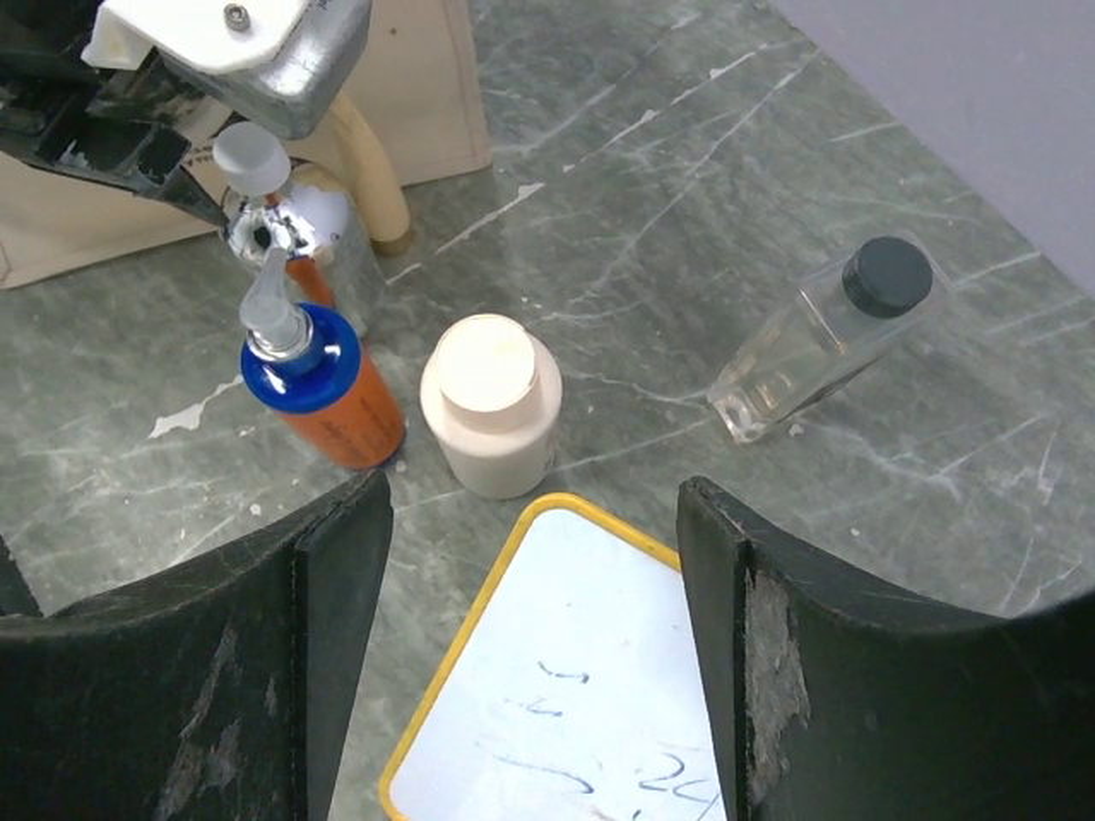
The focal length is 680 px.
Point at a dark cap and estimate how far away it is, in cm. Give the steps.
Position in the image: (887, 274)
Opposite edges: (858, 307), (916, 249)
Apparent span = sqrt((916 - 858)^2 + (307 - 249)^2) = 82 px
Physical span ≈ 3.7 cm
Distance from the camera = focal length * physical span / apparent span = 680 * 3.7 / 82 = 30.7 cm
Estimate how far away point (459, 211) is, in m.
0.50
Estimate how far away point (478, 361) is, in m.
0.30
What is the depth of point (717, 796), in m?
0.31
